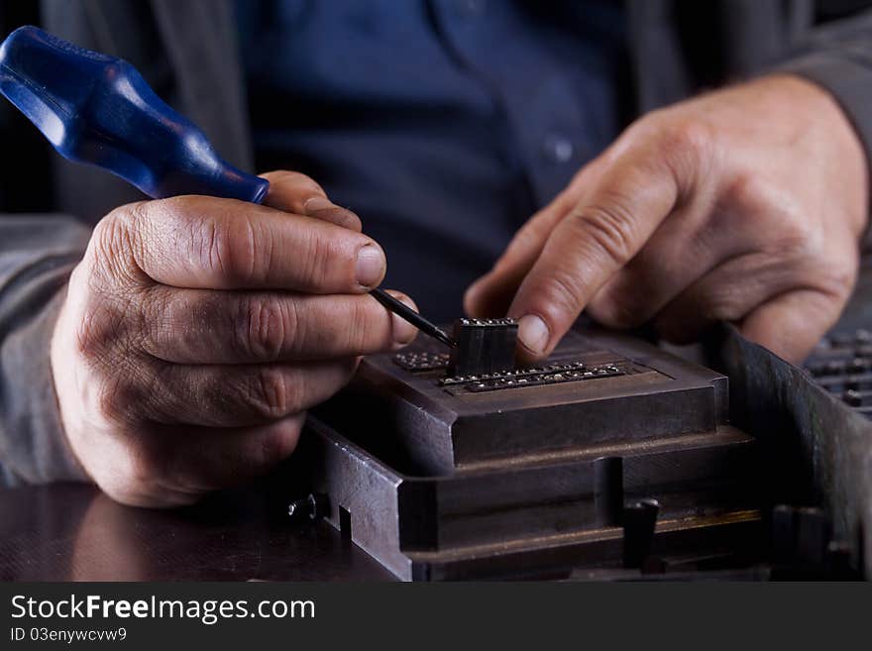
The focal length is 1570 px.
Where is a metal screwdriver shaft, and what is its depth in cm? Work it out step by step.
Position in the image: (411, 316)
Edge pixels: (372, 290), (456, 345)
Apparent size = sqrt((456 - 372)^2 + (345 - 290)^2) = 100 px
Actual size ≈ 3.0 cm
Depth = focal length * actual size / apparent size = 1570 * 3.0 / 100 = 47.1 cm
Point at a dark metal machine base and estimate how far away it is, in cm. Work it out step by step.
Position in the image: (535, 463)
Edge pixels: (297, 467), (753, 463)
Apparent size = sqrt((753 - 297)^2 + (467 - 463)^2) = 456 px
Actual size ≈ 12.5 cm
Depth = focal length * actual size / apparent size = 1570 * 12.5 / 456 = 43.0 cm
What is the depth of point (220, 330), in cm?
44.7
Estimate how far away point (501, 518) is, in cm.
41.8
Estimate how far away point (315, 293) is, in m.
0.449
